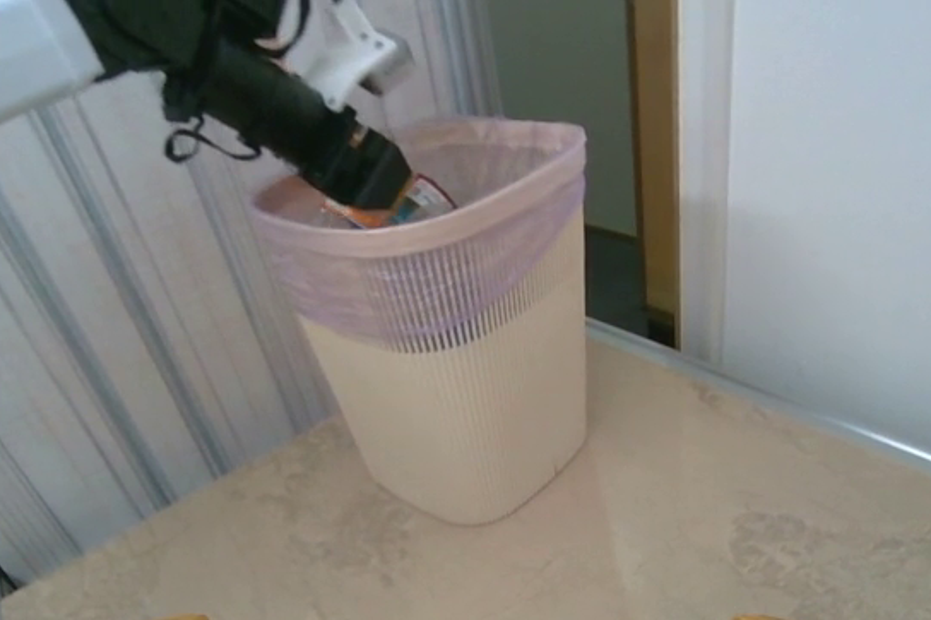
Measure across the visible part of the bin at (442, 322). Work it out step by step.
Actual size ~ 37.7 cm
Opposite edges: (419, 126), (421, 508)
Size in pixels = sqrt((421 - 419)**2 + (508 - 126)**2) = 382 px
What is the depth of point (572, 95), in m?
2.530
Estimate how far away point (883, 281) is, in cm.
63.5
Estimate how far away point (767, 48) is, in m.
0.622
